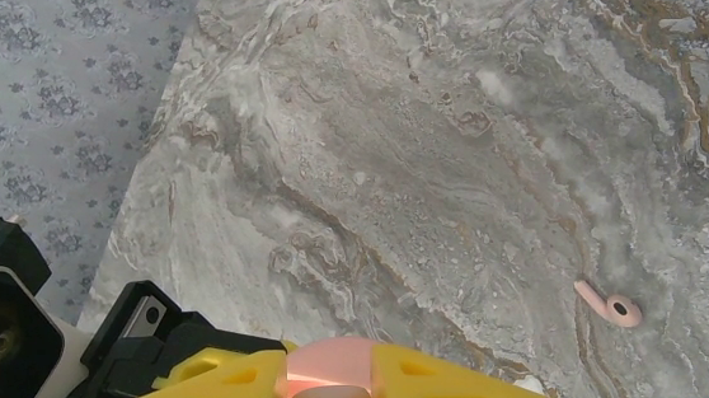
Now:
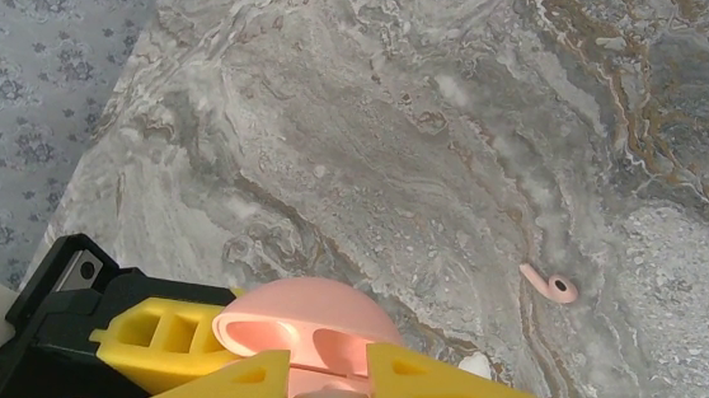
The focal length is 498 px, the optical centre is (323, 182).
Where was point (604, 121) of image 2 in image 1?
[670, 117]
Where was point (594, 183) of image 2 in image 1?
[659, 190]
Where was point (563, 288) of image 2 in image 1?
[623, 311]
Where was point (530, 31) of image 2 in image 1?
[581, 16]
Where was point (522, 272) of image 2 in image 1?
[577, 290]
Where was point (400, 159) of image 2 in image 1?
[442, 164]
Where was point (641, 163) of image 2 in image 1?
out of view
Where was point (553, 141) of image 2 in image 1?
[610, 142]
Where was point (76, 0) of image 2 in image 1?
[121, 13]
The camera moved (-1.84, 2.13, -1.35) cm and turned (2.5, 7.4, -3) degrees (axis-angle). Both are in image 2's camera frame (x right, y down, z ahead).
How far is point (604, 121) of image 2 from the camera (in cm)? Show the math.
Same point in image 1: (670, 117)
Lens distortion: small
Corrected for the turn = (670, 117) rotated by (-2.5, -7.4, 3) degrees = (583, 158)
Shift in y = 158 - 121 = 37 px
Pixels from centre = 158 - 182 = -24 px
Depth = (focal length * move down - pixels from centre * move ahead) / shift = (498 * 2.13 - (-24) * (-1.35)) / 37 = (1060.74 - 32.4) / 37 = 1028.34 / 37 = 27.8 cm
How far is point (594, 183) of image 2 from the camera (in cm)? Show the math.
Same point in image 1: (659, 190)
Lens distortion: small
Corrected for the turn = (659, 190) rotated by (-2.5, -7.4, 3) degrees = (572, 225)
Shift in y = 225 - 183 = 42 px
Pixels from centre = 225 - 182 = 43 px
Depth = (focal length * move down - pixels from centre * move ahead) / shift = (498 * 2.13 - 43 * (-1.35)) / 42 = (1060.74 - (-58.05)) / 42 = 1118.79 / 42 = 26.6 cm
